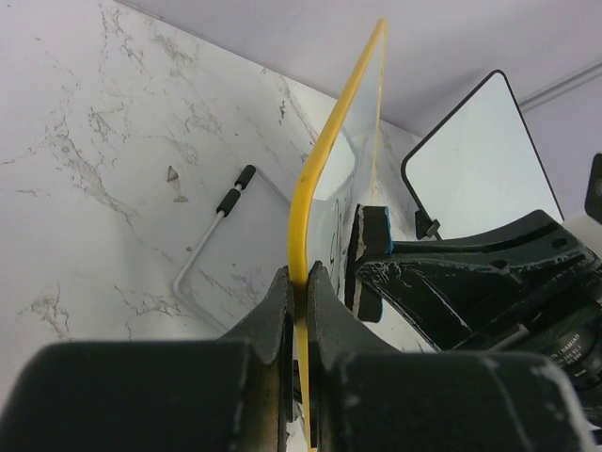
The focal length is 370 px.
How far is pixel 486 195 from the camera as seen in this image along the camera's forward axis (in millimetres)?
623

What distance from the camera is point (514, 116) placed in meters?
0.649

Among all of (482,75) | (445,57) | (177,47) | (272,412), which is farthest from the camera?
(482,75)

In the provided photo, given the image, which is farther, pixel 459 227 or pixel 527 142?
pixel 527 142

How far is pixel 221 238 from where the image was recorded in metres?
0.285

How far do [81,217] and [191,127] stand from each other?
0.412 feet

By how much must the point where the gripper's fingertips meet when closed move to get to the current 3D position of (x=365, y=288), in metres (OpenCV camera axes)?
(0.037, 0.018, 0.073)

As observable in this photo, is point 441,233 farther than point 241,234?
Yes

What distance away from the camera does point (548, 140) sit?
2.769 ft

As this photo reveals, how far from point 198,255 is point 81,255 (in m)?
0.076

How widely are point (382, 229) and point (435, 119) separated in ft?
2.144

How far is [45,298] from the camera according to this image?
0.183 meters

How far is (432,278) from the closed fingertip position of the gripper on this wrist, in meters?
0.101

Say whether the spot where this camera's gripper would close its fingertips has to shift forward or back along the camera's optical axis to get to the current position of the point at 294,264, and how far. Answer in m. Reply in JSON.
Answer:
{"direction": "back", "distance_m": 0.030}

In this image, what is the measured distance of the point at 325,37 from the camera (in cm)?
41.8

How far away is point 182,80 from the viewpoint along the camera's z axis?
31.5 centimetres

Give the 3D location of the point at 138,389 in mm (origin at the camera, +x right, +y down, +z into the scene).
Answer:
(-15, 14, 32)

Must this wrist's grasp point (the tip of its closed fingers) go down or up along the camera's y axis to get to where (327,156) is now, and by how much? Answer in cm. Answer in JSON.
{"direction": "up", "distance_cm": 4.5}

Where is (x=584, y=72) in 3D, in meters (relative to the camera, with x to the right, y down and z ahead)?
(0.599, -0.333, 0.785)

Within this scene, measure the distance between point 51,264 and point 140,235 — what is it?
5.4cm

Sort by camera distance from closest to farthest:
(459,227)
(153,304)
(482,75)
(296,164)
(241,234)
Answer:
1. (153,304)
2. (241,234)
3. (296,164)
4. (459,227)
5. (482,75)

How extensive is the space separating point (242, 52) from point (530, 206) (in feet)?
1.913

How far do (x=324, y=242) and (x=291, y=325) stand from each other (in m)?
0.063

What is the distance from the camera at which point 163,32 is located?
0.318m

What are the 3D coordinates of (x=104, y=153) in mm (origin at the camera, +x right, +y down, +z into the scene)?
(-130, -48, 236)

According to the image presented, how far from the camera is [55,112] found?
0.725 feet

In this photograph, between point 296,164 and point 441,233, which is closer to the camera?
point 296,164
